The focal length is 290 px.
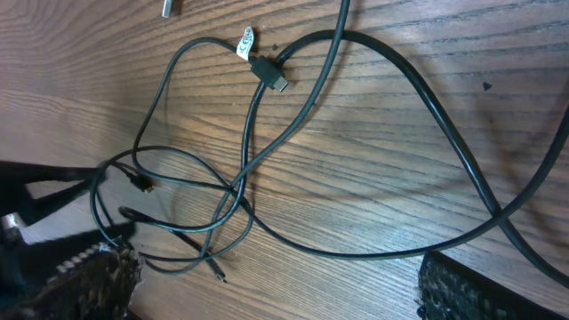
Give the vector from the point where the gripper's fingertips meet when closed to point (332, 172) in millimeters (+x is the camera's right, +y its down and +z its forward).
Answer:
(33, -25, 94)

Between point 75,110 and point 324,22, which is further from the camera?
point 75,110

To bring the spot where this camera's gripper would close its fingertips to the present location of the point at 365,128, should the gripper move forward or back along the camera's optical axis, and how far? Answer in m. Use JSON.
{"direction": "forward", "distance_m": 0.072}

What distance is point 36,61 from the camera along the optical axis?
0.375 meters

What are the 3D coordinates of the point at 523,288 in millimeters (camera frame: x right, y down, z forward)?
(126, 68, 149)

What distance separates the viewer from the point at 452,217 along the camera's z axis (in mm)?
157

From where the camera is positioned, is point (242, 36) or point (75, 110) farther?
point (75, 110)

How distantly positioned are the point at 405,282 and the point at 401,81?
0.127 metres

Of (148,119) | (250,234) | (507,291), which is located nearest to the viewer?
(507,291)

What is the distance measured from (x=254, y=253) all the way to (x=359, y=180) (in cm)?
13.0

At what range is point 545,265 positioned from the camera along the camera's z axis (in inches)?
5.48

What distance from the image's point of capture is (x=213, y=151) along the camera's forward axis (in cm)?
24.4

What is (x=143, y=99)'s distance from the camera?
0.274 metres

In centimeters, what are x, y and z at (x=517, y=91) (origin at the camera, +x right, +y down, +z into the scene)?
(10.3, -2.9, 12.5)

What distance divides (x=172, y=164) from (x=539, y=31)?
0.902ft

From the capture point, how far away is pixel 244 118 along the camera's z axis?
0.214m

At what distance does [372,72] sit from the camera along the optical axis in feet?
0.508

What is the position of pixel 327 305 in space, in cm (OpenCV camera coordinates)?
(3.6, 11.8, 23.1)

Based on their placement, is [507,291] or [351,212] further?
[351,212]

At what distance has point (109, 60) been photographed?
0.931 ft

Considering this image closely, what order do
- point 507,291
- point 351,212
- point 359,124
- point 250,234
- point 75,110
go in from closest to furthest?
point 507,291, point 359,124, point 351,212, point 250,234, point 75,110

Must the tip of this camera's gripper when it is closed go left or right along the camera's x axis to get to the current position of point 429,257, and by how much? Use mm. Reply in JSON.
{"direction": "right", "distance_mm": 47}

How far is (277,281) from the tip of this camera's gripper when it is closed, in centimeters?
17.6

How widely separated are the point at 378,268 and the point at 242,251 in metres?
0.126

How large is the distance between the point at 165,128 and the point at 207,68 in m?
0.083

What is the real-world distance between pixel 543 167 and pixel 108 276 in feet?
0.570

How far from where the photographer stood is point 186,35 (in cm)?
21.8
